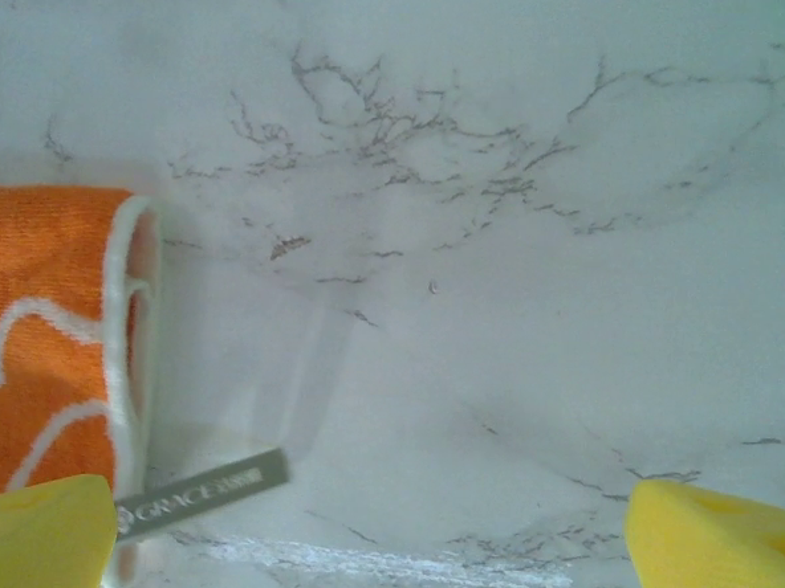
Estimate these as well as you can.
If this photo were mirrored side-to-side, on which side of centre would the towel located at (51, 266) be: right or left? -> Right.
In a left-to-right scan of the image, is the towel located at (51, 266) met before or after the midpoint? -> Before.
